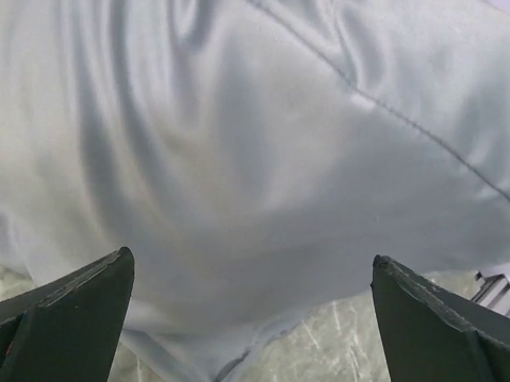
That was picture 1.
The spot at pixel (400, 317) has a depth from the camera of 11.4 centimetres.
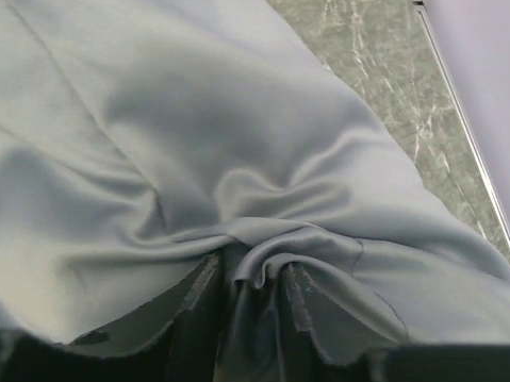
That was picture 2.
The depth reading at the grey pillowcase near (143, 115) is 17.4 centimetres.
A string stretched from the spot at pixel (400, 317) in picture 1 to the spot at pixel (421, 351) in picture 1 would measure 1.6 centimetres.
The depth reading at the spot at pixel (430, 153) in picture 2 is 57.6 centimetres.
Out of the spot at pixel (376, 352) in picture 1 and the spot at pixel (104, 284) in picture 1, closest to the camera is the spot at pixel (104, 284) in picture 1.
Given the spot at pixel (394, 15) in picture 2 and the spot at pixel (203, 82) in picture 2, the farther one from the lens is the spot at pixel (394, 15) in picture 2.
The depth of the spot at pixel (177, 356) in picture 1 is 35.1 centimetres.
